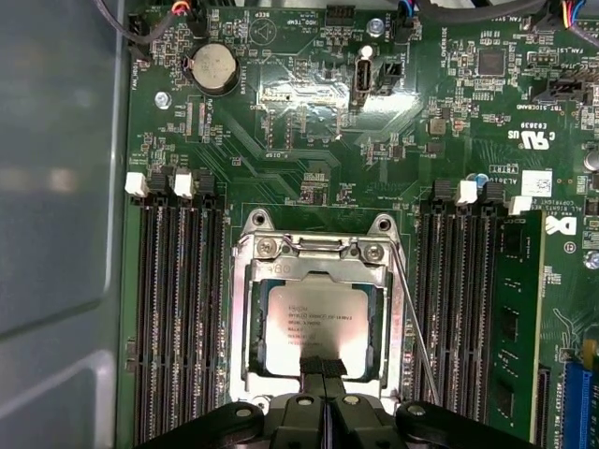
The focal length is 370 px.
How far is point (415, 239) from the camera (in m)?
0.164
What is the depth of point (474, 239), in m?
0.160
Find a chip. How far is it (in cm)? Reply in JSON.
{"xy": [491, 60], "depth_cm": 16.2}
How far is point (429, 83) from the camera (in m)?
0.164
